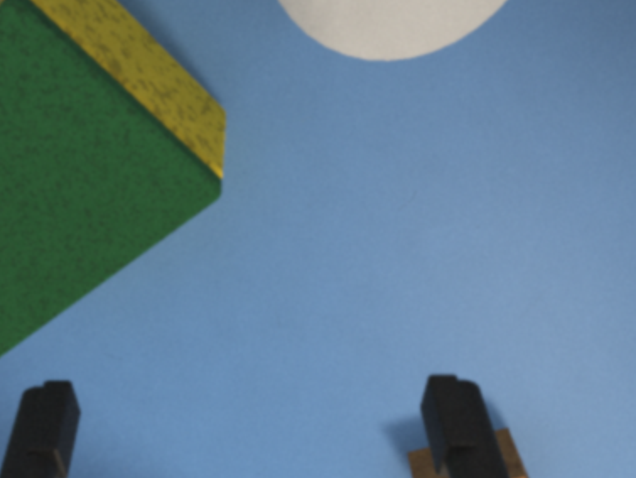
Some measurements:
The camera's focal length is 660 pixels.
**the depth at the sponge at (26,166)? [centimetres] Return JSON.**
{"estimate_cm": 14}

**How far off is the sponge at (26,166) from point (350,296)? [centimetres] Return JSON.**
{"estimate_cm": 12}

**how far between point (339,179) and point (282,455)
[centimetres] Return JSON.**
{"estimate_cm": 15}

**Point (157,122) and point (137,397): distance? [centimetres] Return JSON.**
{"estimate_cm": 15}

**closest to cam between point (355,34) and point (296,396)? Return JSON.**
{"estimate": "point (355,34)"}

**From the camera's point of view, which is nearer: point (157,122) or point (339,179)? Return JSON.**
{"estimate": "point (157,122)"}

